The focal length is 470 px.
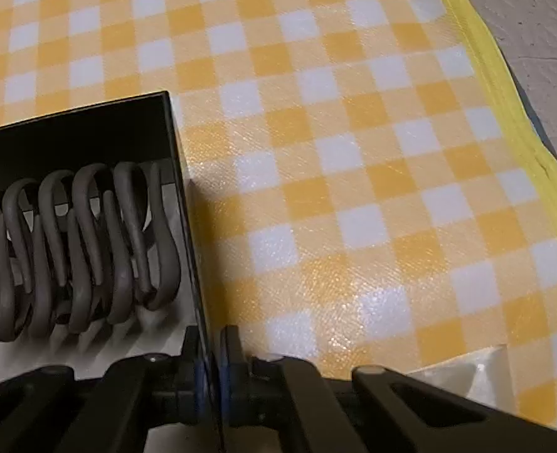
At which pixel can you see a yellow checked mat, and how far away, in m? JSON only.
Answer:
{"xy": [330, 86], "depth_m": 0.222}

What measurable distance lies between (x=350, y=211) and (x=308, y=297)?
41 mm

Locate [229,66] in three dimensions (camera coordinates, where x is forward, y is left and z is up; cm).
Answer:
(22.6, 2.4, 8.1)

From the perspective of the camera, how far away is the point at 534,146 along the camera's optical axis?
8.04 inches

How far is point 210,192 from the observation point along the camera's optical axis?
0.669 feet

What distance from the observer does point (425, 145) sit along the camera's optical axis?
0.687ft

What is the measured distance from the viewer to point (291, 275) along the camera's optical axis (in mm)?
190

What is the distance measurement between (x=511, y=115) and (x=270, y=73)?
125mm

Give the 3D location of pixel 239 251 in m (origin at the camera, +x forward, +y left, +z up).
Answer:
(0.194, 0.016, -0.010)

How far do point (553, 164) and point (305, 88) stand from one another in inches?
5.03

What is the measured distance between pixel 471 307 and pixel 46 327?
0.161 metres

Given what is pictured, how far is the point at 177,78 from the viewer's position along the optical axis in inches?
8.85

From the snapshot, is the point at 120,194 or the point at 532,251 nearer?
the point at 120,194

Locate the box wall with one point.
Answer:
(176, 170)

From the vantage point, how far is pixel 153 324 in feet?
0.608

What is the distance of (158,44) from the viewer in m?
0.230

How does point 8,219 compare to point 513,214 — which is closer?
point 8,219

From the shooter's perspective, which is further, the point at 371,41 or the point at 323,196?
the point at 371,41

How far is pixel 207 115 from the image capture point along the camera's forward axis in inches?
8.58
